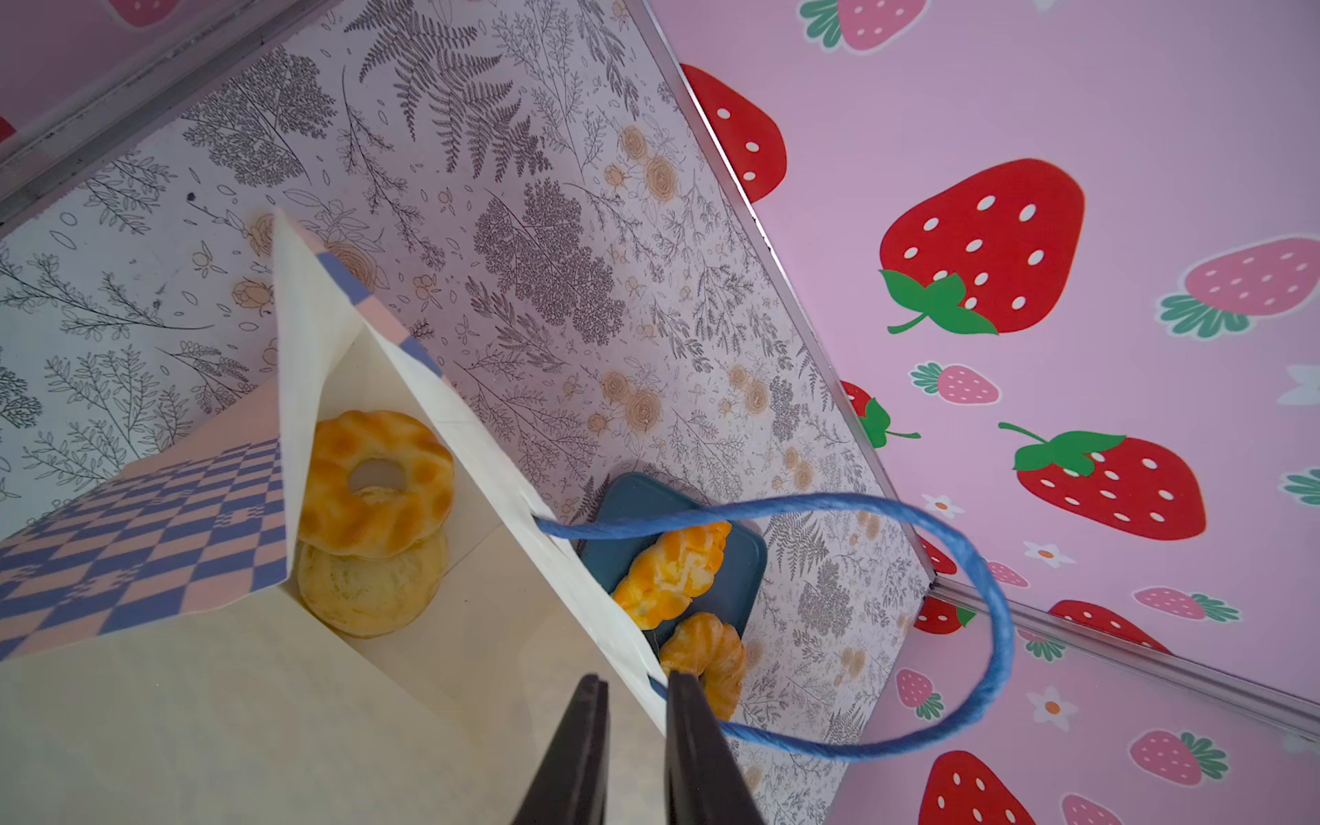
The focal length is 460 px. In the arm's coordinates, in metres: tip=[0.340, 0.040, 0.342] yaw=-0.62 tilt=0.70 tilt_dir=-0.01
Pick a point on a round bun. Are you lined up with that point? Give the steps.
Round bun: pixel (346, 525)
Spot straight below the gripper: (418, 476)
Error right in the image ≈ -0.044 m
Error up in the image ≈ -0.021 m
Image right, in the arm's axes = (cos(yaw), sin(yaw)) = (cos(-0.62), sin(-0.62)) = (0.814, -0.581)
Image up, in the arm's axes = (-sin(yaw), cos(yaw)) = (0.581, 0.814)
Move = error right × image right + error up × image up = -0.044 × (0.814, -0.581) + (-0.021) × (0.581, 0.814) = (-0.048, 0.008) m
Target = tip + move = (0.340, 0.040) + (-0.048, 0.008) = (0.292, 0.048) m
Distance to move = √((-0.048)² + 0.008²) = 0.049 m
Lined up (within 0.02 m)? 0.049 ≥ 0.02, so no
